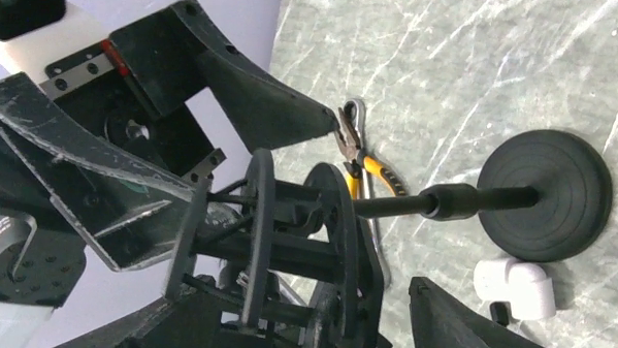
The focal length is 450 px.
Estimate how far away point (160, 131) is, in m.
0.27
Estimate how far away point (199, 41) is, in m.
0.26
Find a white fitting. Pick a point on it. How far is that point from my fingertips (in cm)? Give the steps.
Where the fingertips would meet: at (310, 282), depth: about 14.9 cm
White fitting: at (512, 282), depth: about 36.7 cm
Forward = object depth - fingertip depth = 36.7 - 14.9 = 21.8 cm
Right of the fingertips: about 15.7 cm
Down from the fingertips: about 2.7 cm
Distance = sqrt(forward^2 + right^2 + down^2) = sqrt(21.8^2 + 15.7^2 + 2.7^2) = 27.0 cm
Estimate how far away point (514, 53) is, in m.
0.39
